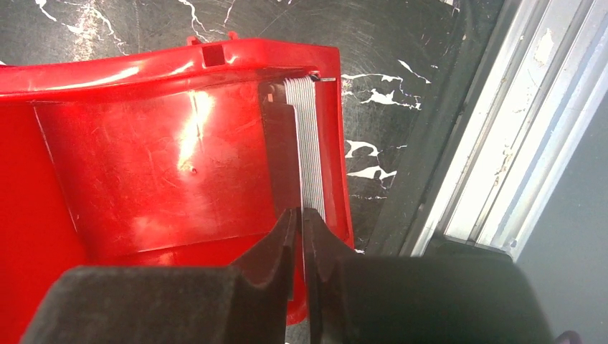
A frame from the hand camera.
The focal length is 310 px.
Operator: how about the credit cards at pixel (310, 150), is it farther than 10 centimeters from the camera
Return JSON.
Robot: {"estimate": true}
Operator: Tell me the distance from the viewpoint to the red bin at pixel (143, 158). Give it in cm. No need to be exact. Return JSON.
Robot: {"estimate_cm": 17}
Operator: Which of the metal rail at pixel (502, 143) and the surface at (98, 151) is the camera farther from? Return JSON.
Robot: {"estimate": "metal rail at pixel (502, 143)"}
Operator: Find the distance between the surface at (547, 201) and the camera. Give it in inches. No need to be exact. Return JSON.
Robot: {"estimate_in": 9}
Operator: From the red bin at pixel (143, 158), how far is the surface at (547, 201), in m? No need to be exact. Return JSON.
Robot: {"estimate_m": 0.28}
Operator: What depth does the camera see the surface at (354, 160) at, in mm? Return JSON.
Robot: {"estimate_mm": 207}
